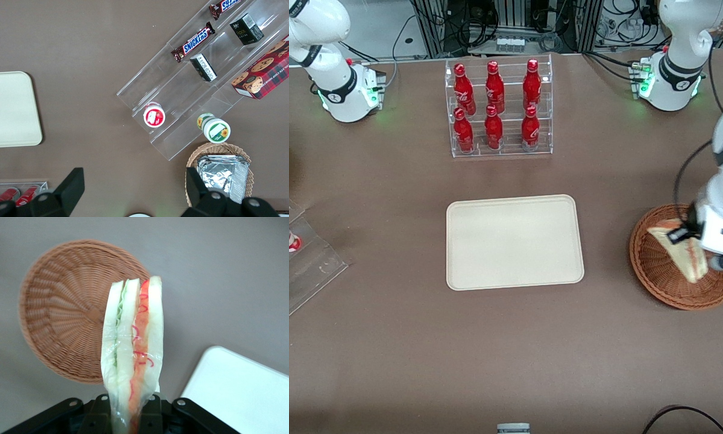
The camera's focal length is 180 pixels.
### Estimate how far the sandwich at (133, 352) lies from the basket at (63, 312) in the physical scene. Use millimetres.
They're about 335 millimeters apart.

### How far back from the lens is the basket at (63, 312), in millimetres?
Maybe 396 millimeters.

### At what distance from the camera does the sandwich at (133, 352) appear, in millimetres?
The sandwich at (133, 352) sits about 116 millimeters away.

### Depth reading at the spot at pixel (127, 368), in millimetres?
Somewhere near 112 millimeters.

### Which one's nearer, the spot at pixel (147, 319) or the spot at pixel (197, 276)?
I'd say the spot at pixel (147, 319).

